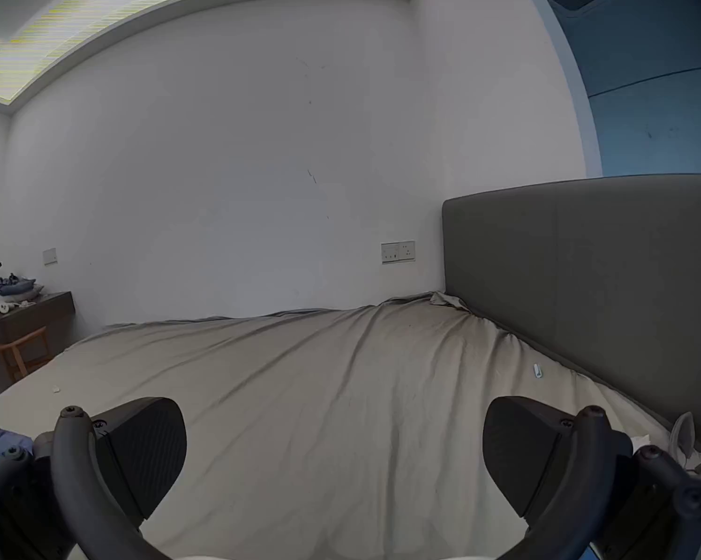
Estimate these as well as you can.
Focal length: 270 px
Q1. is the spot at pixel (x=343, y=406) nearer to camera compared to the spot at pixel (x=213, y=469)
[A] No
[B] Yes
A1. A

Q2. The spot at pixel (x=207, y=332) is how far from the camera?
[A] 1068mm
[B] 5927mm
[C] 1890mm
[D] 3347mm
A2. A

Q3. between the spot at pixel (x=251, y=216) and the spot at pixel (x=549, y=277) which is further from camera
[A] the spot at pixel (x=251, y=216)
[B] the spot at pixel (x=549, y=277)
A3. A

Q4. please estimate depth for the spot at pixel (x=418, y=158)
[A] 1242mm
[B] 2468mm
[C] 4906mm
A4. A

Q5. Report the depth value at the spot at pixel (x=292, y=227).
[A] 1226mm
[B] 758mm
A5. A

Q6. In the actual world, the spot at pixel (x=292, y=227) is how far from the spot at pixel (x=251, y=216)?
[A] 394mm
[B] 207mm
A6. B

